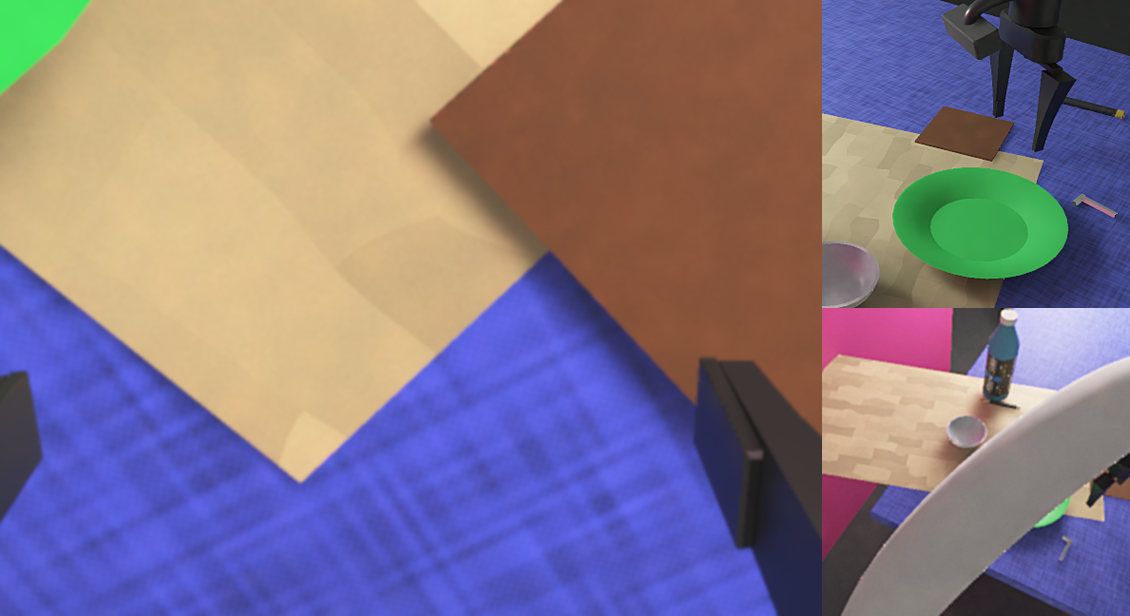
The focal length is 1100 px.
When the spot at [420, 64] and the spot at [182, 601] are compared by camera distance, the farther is the spot at [182, 601].
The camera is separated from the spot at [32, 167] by 16 centimetres.
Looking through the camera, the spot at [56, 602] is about 19 centimetres away.
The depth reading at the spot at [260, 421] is 17 centimetres.
